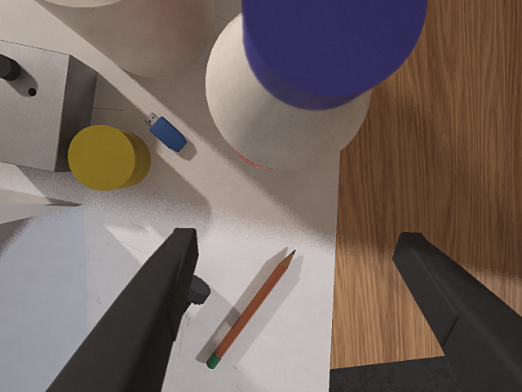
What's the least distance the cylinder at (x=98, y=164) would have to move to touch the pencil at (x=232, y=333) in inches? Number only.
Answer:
4.6
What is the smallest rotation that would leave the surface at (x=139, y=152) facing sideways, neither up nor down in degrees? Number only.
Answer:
0
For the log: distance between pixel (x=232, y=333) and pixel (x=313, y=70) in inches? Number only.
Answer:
8.4
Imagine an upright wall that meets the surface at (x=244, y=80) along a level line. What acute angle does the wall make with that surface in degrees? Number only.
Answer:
23
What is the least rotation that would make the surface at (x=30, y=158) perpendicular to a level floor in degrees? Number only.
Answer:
90
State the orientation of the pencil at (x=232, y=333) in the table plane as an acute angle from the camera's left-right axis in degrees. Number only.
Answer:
54
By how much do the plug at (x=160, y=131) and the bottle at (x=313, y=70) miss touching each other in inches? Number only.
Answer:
1.2
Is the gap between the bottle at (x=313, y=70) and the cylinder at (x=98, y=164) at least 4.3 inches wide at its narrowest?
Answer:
no
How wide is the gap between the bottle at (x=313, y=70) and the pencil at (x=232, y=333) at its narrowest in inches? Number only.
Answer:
2.5
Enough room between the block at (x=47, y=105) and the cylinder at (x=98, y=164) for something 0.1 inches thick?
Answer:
yes
